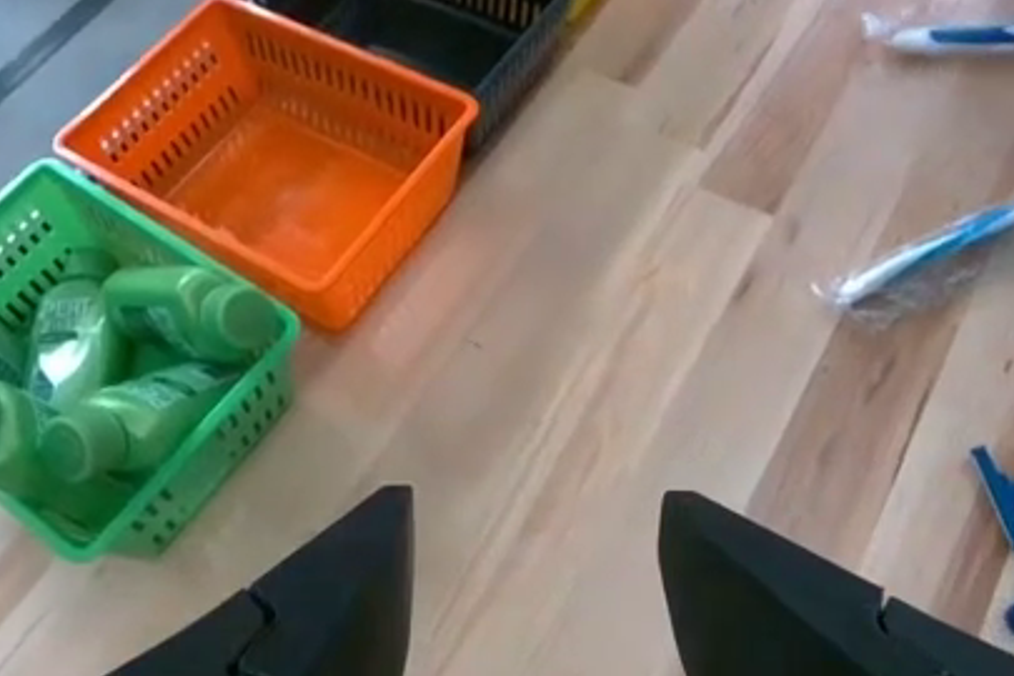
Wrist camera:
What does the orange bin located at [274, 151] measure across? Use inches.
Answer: About 6.0 inches, judging by the image.
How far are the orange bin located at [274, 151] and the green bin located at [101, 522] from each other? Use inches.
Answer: My estimate is 8.2 inches.
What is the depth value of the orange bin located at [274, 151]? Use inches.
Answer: The camera is 16.0 inches from the orange bin located at [274, 151].
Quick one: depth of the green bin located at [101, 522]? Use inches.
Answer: 11.4 inches.
